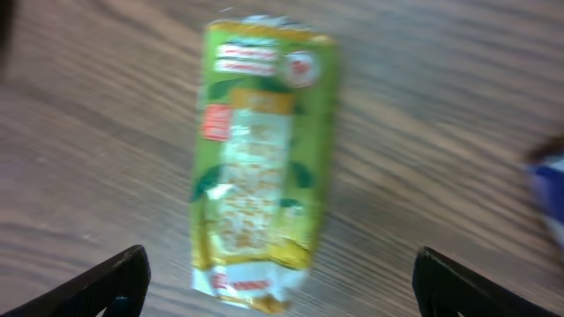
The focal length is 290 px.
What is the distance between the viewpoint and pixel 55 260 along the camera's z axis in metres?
0.205

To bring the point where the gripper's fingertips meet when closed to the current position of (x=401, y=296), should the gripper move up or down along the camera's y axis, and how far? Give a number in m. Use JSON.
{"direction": "down", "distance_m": 0.052}

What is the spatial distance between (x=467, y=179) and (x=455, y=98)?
0.046m

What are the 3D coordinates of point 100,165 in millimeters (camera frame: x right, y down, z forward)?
(-116, 6, 183)

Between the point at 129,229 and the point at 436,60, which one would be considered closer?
the point at 436,60

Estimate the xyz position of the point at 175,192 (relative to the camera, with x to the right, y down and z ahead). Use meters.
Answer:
(-0.066, 0.022, 0.181)

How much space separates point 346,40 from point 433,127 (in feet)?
0.217

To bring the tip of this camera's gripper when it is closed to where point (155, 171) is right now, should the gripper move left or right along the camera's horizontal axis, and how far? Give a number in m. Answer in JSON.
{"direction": "left", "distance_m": 0.078}

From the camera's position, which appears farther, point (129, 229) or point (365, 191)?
point (129, 229)

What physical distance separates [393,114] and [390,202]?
2.00 inches

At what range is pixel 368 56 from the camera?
150 mm

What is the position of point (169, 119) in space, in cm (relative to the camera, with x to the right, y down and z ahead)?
(-6.6, -2.3, 17.1)

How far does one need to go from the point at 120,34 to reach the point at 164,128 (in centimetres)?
5.8

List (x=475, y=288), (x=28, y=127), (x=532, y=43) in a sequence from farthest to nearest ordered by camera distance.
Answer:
(x=28, y=127)
(x=532, y=43)
(x=475, y=288)

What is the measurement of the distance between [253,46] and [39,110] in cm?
15.7

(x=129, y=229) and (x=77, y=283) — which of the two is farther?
(x=129, y=229)

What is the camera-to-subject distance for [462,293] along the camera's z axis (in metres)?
0.070

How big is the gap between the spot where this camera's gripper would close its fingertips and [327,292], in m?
0.108

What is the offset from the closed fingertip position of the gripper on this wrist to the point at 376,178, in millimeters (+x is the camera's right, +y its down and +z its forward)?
(56, -23, 69)

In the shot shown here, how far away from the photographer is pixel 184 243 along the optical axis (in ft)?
0.620

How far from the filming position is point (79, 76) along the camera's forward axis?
172mm

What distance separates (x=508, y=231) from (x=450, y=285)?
0.402ft

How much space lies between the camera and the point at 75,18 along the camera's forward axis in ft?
0.540

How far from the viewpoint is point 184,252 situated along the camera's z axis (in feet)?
0.626

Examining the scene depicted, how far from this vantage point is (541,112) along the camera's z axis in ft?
0.479

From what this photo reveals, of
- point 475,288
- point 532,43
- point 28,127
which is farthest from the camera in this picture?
point 28,127

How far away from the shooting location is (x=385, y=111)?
0.509 ft
